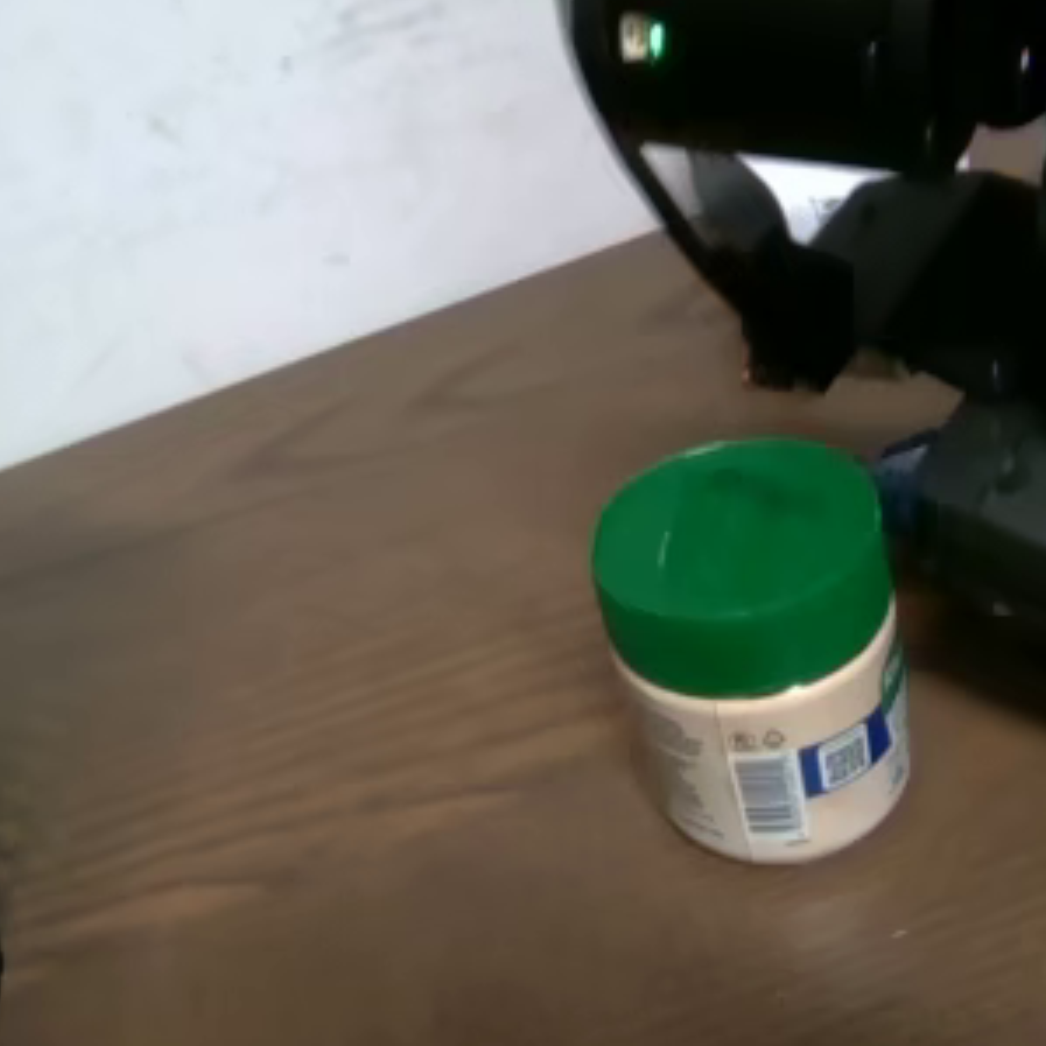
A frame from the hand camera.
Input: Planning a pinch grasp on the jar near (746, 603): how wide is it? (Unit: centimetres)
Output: Probably around 6.0 centimeters.
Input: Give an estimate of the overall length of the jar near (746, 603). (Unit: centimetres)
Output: Best guess, 10.0 centimeters.
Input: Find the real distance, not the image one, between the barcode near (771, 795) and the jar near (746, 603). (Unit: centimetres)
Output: approx 5.3 centimeters
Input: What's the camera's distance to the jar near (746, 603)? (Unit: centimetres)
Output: 23.6 centimeters or so.
